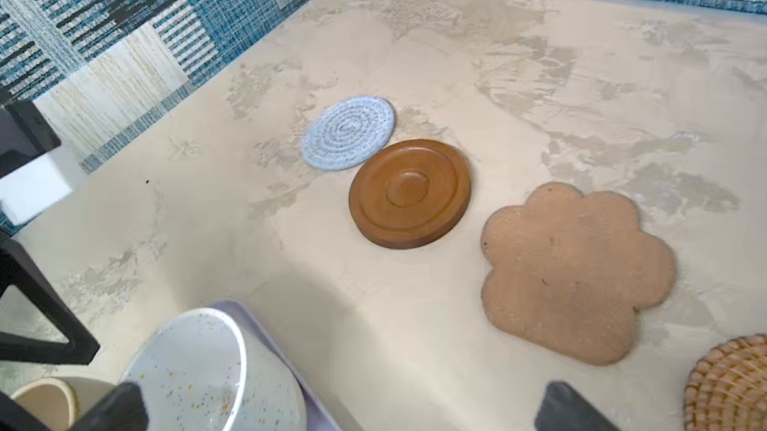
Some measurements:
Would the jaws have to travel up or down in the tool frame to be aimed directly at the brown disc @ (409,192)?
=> down
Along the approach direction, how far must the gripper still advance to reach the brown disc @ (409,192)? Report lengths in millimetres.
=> 268 millimetres
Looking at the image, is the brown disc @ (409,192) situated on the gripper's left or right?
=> right
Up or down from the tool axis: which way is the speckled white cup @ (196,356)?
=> down
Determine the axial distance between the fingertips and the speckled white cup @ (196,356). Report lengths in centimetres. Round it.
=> 14 centimetres
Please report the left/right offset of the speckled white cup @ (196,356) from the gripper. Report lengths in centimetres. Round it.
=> 9 centimetres to the left
